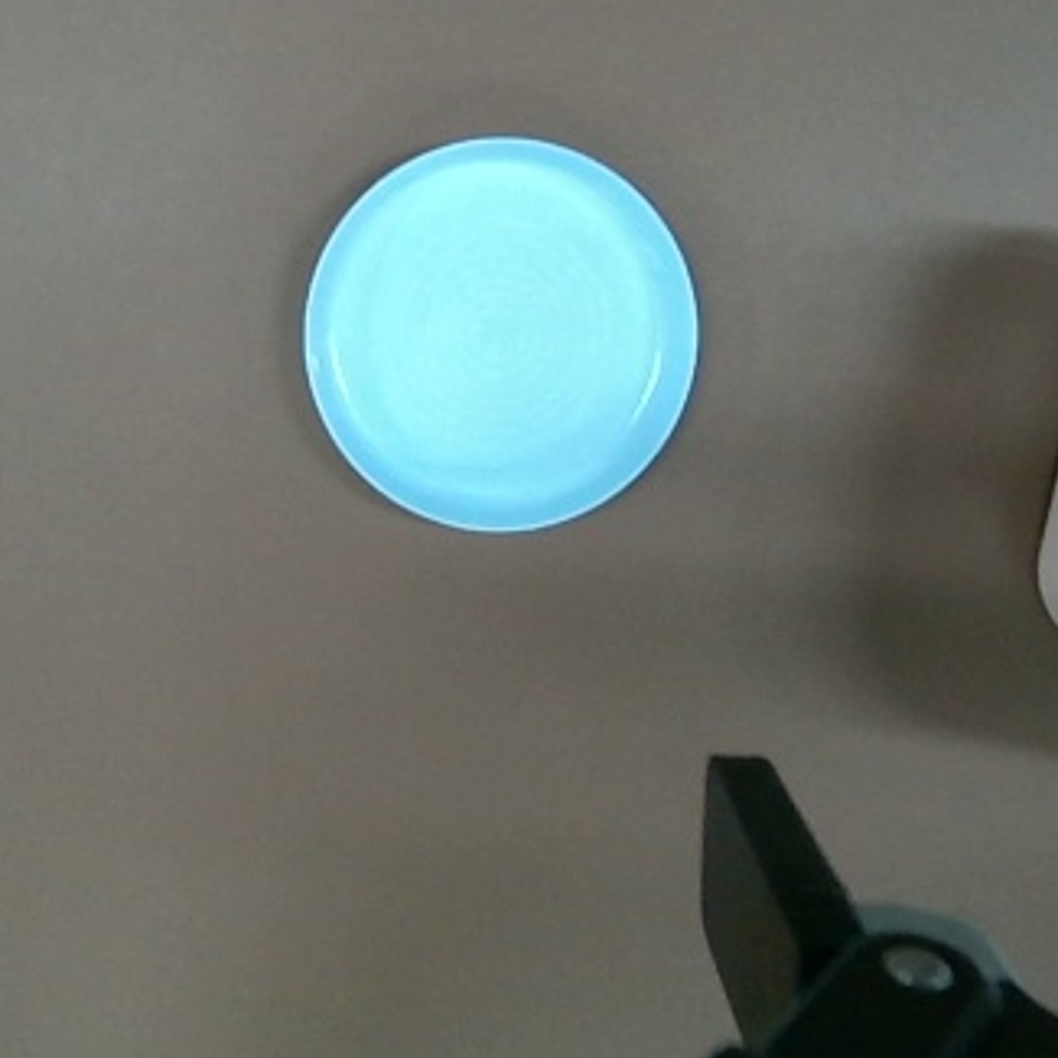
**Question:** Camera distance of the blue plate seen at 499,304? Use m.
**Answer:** Roughly 0.608 m

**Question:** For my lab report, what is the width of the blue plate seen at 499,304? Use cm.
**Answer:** Roughly 18.4 cm

